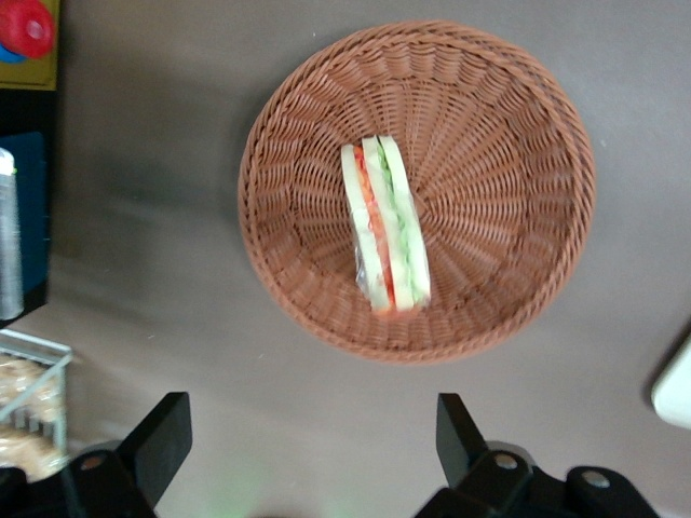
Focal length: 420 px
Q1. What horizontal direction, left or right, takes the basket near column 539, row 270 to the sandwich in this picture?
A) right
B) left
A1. B

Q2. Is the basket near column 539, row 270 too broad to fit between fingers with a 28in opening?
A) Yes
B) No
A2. B

